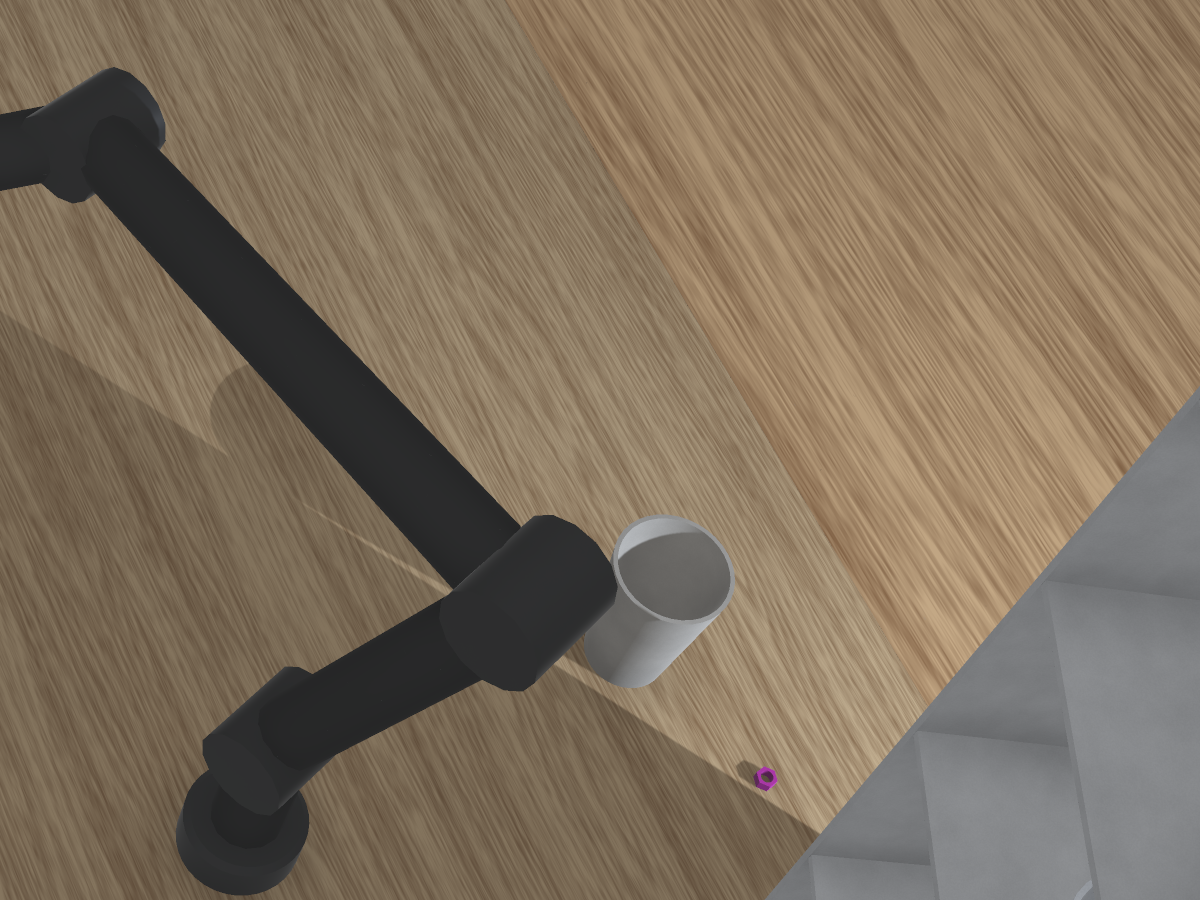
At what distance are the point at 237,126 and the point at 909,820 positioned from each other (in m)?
0.741

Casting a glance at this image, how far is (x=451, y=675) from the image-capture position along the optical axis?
3.719 feet

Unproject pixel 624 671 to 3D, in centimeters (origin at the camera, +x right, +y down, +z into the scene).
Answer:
(1.6, 14.2, 153.8)

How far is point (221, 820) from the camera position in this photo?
136.7cm

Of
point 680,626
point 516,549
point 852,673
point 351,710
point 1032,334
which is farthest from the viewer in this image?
point 1032,334

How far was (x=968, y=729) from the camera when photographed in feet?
4.034

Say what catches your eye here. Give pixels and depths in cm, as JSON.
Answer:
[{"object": "cup", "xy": [666, 585], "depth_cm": 155.8}]

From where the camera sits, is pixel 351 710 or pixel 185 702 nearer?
pixel 351 710

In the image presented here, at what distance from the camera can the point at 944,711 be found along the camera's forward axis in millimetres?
1212

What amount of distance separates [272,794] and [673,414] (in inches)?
20.24

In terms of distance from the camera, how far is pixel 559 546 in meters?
1.085

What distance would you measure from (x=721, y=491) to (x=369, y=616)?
0.282 m

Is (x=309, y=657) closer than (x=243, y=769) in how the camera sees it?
No

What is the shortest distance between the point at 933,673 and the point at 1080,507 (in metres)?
0.331

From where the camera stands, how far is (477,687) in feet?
5.007

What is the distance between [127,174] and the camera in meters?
1.318

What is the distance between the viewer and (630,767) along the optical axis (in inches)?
60.09

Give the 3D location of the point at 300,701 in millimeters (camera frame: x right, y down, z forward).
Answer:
(-156, 131, 1246)
